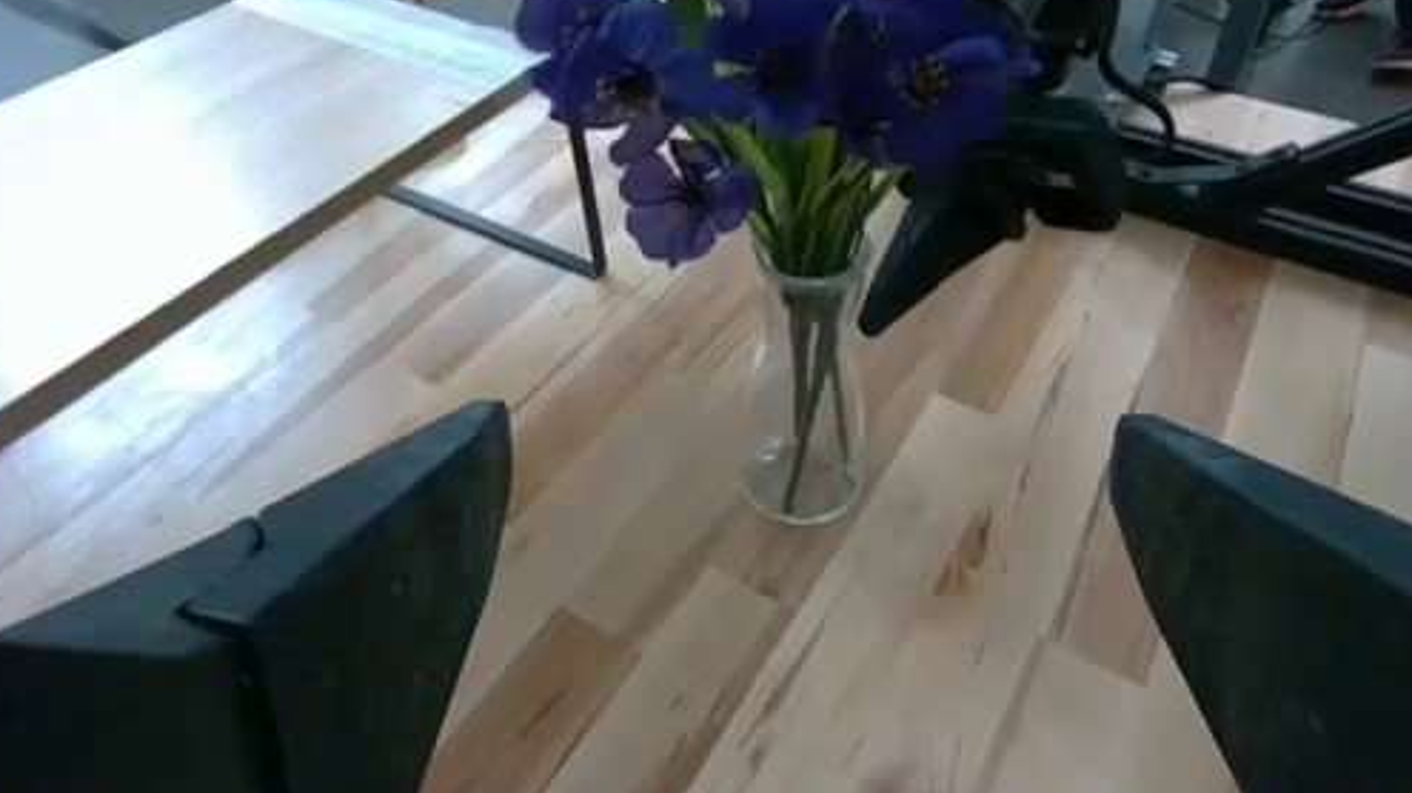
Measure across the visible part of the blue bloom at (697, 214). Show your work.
Physical size ≈ 3.0 cm
Edge pixels: (670, 160), (712, 244)
Size in pixels = √((712 − 670)² + (244 − 160)²) = 94 px
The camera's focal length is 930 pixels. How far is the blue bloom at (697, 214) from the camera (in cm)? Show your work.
Distance = focal length × physical size / size in pixels = 930 × 3.0 / 94 = 29.7 cm
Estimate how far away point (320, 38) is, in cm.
46.7
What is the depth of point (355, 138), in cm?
39.6
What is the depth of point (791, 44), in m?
0.248
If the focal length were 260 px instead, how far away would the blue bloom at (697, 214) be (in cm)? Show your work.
Distance = focal length × physical size / size in pixels = 260 × 3.0 / 94 = 8.3 cm
